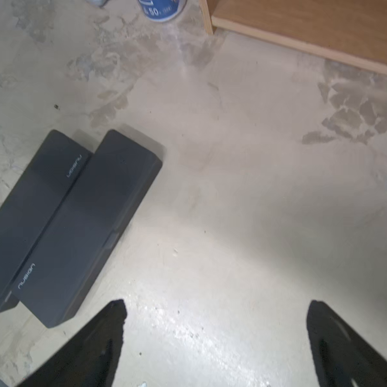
**Question:** Does the black pencil cases @ (60, 227) appear on the left or right relative to the tool tip?
**Answer:** left

**Question:** How far does the camera sit from the black pencil cases @ (60, 227)?
**Answer:** 23.9 centimeters

